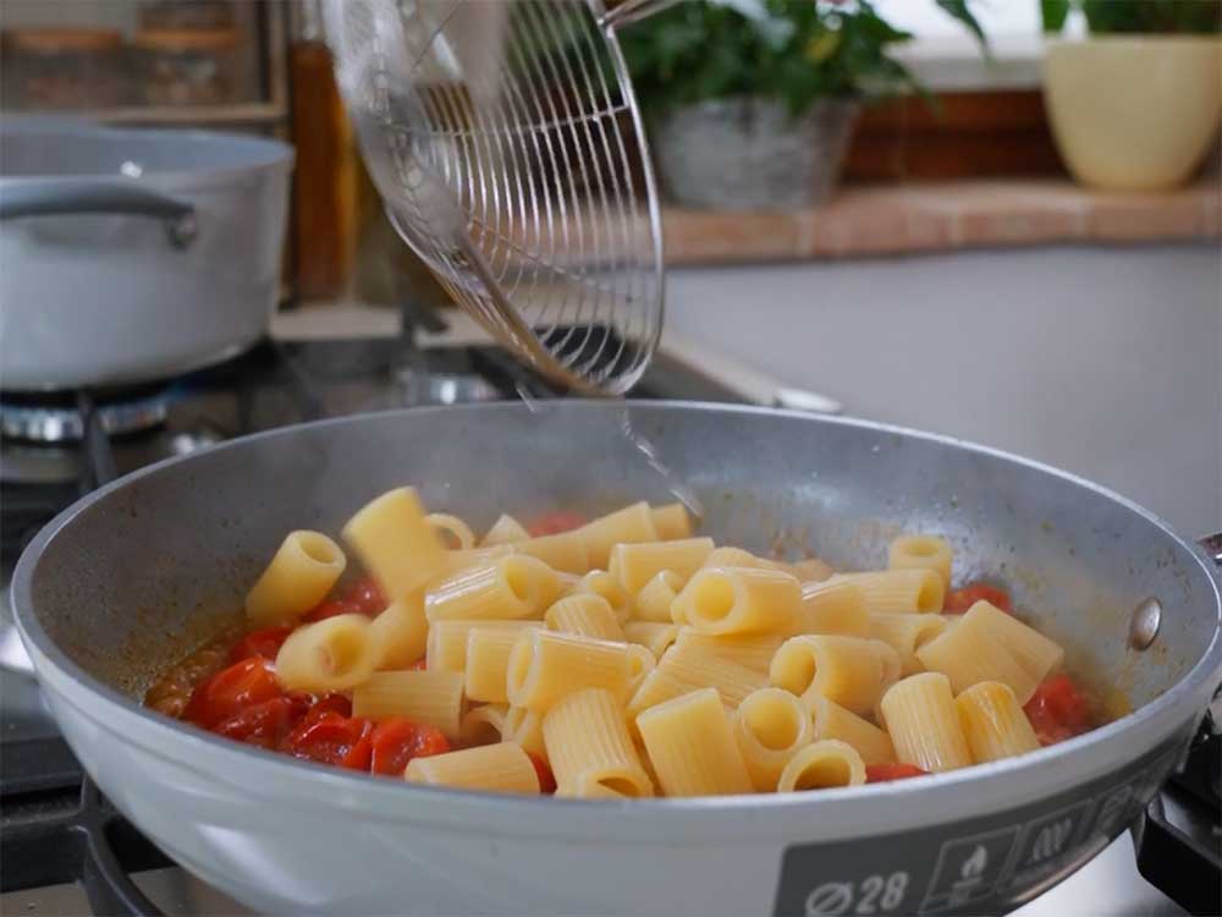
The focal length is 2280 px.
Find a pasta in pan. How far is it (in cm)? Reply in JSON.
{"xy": [623, 663], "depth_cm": 50.5}
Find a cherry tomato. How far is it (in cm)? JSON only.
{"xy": [232, 692], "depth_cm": 51.9}
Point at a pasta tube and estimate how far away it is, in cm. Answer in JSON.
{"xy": [836, 669], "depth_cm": 50.7}
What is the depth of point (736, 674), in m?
0.515
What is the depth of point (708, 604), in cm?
52.4
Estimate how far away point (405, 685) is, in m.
0.517
